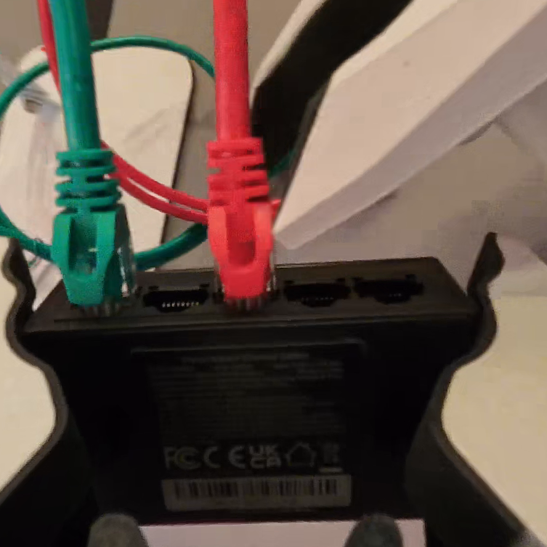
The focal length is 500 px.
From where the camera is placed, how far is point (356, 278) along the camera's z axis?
3.99 inches

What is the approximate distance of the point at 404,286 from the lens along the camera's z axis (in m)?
0.100

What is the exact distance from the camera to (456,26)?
0.069 meters

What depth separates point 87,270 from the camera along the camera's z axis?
3.48 inches

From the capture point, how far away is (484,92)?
0.071 metres

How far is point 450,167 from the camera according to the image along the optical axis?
24.8 cm

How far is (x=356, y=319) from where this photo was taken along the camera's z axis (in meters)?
0.090

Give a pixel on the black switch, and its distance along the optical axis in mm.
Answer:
[247,375], 94 mm

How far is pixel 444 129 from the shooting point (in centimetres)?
7.4
